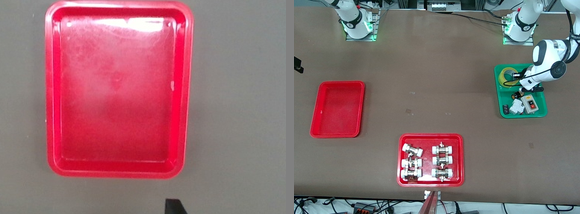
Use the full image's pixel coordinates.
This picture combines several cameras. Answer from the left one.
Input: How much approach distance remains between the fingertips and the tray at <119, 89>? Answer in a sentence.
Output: The tray at <119, 89> is 40.3 centimetres ahead.
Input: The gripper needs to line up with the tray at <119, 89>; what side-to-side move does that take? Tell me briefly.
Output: 4.8 centimetres right, more or less.
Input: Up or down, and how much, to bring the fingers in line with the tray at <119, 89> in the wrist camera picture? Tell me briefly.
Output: Approximately 3.2 centimetres up.
